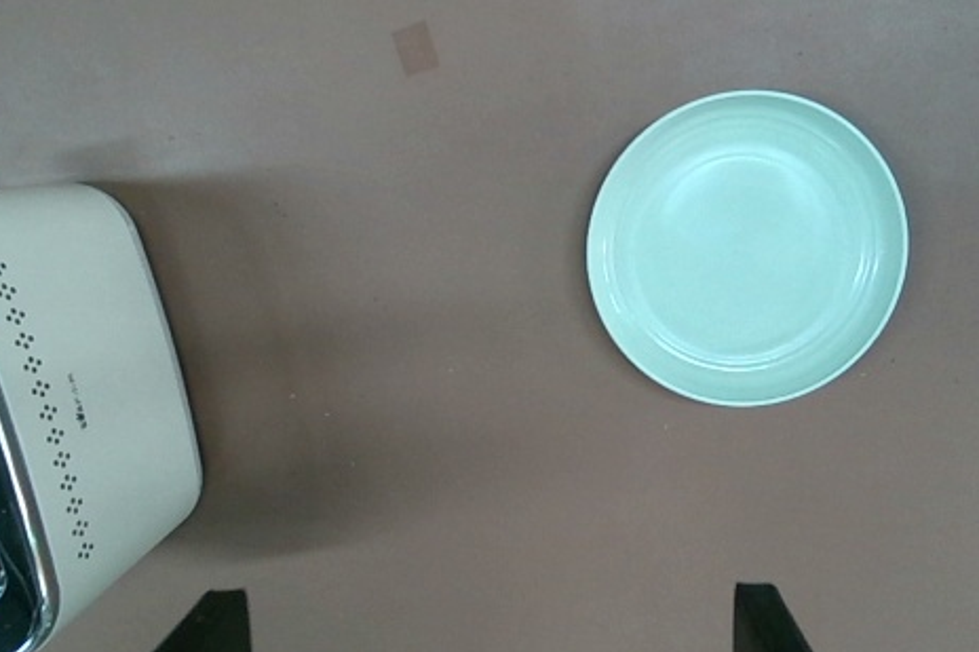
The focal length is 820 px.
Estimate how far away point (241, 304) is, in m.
0.563
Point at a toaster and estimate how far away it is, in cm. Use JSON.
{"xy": [32, 456], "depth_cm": 41.1}
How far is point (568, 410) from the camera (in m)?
0.563
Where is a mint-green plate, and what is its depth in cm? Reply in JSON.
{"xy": [745, 224], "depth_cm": 52.6}
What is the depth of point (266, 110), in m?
0.538
